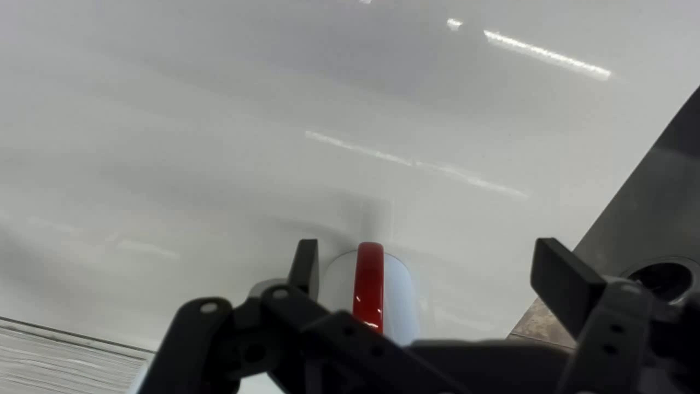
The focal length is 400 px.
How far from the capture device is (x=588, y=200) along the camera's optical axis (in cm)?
27.1

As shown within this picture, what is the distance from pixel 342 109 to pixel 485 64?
86 mm

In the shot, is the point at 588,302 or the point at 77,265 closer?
the point at 588,302

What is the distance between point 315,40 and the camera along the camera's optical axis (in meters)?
0.224

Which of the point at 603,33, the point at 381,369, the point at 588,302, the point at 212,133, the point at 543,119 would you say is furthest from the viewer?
the point at 212,133

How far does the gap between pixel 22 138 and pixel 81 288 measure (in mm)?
151

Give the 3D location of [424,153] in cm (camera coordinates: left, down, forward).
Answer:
(-4.6, -3.0, 25.9)

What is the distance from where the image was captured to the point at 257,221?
0.301 m

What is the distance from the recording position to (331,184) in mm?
277

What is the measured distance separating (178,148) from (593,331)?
25.6 cm

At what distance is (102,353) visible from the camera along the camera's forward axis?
399 millimetres

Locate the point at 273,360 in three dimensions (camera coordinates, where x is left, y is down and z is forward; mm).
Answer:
(23, 47, 116)

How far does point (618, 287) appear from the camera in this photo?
11.7cm

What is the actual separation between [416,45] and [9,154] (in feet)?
0.953

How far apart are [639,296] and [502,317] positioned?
0.243m

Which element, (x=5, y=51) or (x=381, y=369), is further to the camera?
(x=5, y=51)

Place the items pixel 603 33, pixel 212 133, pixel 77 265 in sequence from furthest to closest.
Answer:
pixel 77 265
pixel 212 133
pixel 603 33

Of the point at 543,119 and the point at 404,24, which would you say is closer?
the point at 404,24

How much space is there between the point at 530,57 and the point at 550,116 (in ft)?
0.131

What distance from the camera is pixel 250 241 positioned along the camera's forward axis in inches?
12.35

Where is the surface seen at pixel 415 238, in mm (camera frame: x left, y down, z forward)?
(-47, 29, 301)

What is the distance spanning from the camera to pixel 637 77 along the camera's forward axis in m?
0.224

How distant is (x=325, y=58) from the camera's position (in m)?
0.229
